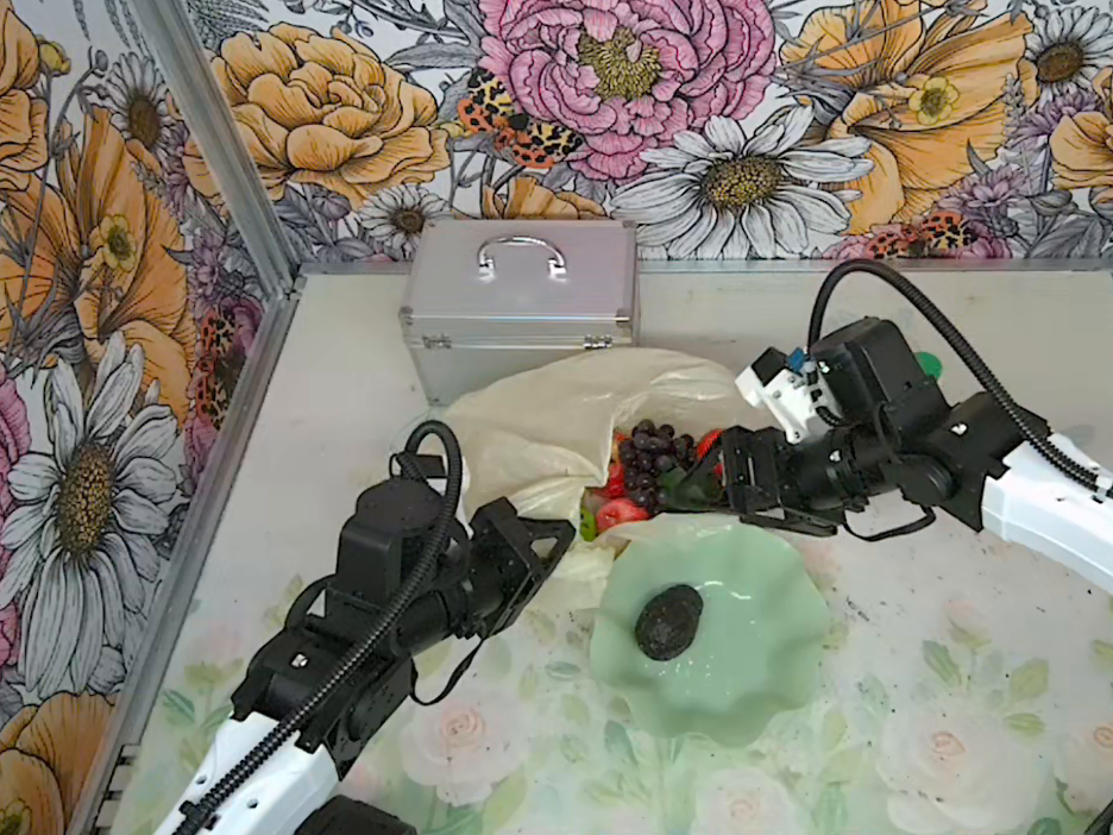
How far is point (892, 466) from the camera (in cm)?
62.5
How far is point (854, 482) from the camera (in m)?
0.676
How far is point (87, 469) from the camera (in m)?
0.869
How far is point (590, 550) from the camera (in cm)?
76.0
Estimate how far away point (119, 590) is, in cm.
91.7
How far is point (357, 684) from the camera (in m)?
0.543
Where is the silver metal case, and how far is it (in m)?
(484, 299), 1.009 m
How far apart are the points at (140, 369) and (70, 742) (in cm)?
36.4
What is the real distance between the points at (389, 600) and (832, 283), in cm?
39.5
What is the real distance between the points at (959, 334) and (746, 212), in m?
0.674
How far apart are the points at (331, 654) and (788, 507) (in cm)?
33.2
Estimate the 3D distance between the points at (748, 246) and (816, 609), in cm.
56.9
